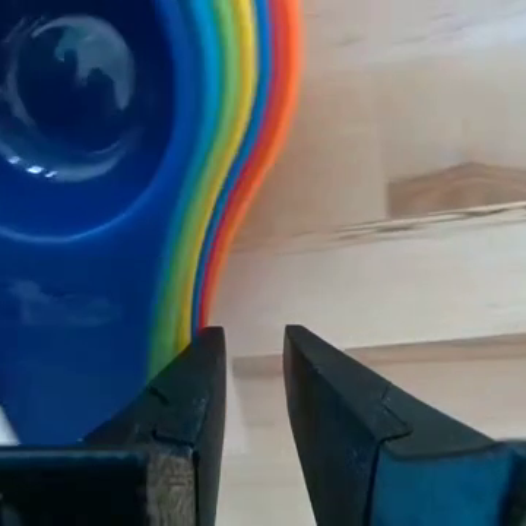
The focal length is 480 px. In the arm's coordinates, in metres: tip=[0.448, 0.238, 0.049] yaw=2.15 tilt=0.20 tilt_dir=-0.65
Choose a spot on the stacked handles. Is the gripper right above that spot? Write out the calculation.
Stacked handles: pixel (173, 339)
Spot straight below the gripper: (276, 257)
Gap right in the image ≈ -0.018 m
Gap up in the image ≈ 0.007 m (measured parallel to the ground, though from here the point appears below the landing spot)
Image right, in the arm's axes = (cos(yaw), sin(yaw)) = (cos(2.15), sin(2.15)) = (-0.547, 0.837)
Image up, in the arm's axes = (-sin(yaw), cos(yaw)) = (-0.837, -0.547)
Move = gap right × image right + gap up × image up = -0.018 × (-0.547, 0.837) + 0.007 × (-0.837, -0.547) = (0.004, -0.019) m
Target = tip + move = (0.448, 0.238) + (0.004, -0.019) = (0.452, 0.219) m
Length of the move = √(0.004² + (-0.019)²) = 0.019 m
Lined up (within 0.02 m)? 0.019 < 0.02, so yes
